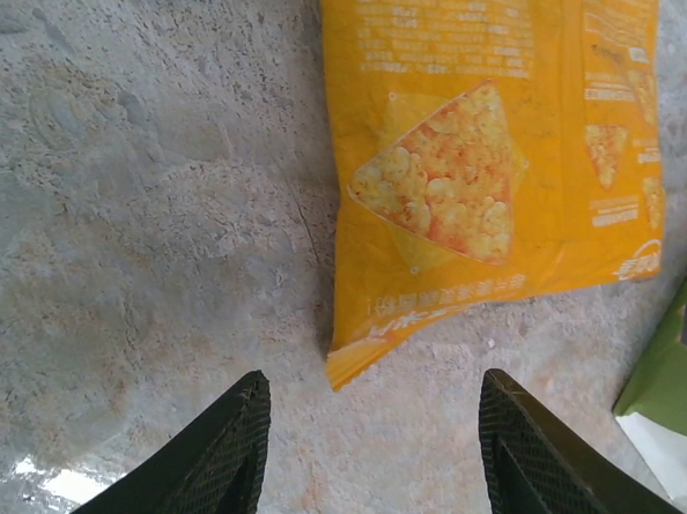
* **jaw tip to the bag at pixel (492, 81) distance (centimeters):** 7.9
